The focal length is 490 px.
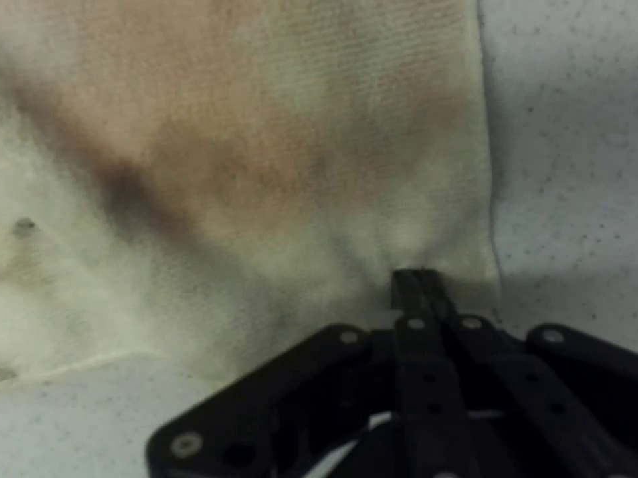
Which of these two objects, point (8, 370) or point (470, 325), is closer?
point (470, 325)

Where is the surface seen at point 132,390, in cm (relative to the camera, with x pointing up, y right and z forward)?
(-5.5, -6.8, 17.9)

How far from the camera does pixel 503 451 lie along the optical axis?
3.41 inches

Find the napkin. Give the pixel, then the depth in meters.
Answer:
(268, 132), 0.142 meters

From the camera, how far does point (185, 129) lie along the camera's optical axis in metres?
0.14

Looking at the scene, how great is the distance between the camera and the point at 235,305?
160mm

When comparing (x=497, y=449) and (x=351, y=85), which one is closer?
(x=497, y=449)

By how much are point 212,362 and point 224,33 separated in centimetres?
10.3

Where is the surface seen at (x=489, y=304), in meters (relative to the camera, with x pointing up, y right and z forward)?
(-0.023, 0.059, 0.169)

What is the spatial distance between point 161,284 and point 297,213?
48 mm

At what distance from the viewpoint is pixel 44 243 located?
15.4 centimetres

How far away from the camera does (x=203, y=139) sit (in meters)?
0.14

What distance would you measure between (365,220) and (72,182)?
8.7 cm

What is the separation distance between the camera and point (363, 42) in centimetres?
13.2

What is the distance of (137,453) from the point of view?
0.19 metres

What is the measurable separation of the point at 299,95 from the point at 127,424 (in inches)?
5.43

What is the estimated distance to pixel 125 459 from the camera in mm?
191

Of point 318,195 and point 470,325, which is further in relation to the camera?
point 318,195
